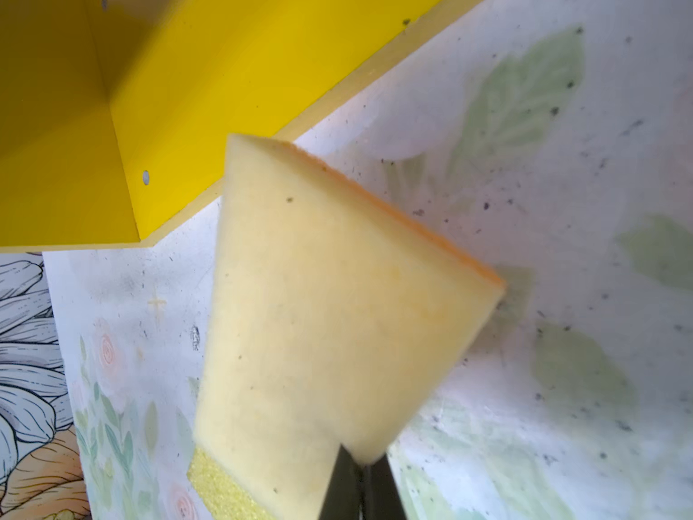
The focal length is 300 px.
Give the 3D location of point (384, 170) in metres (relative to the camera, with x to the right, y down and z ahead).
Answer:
(0.017, -0.035, 0.132)

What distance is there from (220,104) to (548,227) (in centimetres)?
16.9

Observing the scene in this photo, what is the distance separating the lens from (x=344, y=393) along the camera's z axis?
79 mm

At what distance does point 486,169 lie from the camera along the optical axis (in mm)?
108

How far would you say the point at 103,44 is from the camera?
0.801 ft

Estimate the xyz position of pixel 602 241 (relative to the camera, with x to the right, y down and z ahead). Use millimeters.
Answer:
(80, -5, 91)

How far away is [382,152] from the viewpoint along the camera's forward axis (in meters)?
0.13

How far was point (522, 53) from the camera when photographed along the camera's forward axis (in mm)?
100

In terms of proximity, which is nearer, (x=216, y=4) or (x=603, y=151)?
(x=603, y=151)

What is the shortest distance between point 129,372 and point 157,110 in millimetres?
239

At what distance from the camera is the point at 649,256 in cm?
8.4

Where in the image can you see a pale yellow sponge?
(335, 314)

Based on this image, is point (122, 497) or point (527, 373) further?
point (122, 497)

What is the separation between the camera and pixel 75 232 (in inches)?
8.44

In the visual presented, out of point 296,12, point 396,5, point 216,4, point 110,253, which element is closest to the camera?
point 396,5

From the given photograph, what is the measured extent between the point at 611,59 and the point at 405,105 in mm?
65

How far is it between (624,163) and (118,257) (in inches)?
14.37

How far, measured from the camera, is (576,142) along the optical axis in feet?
0.30
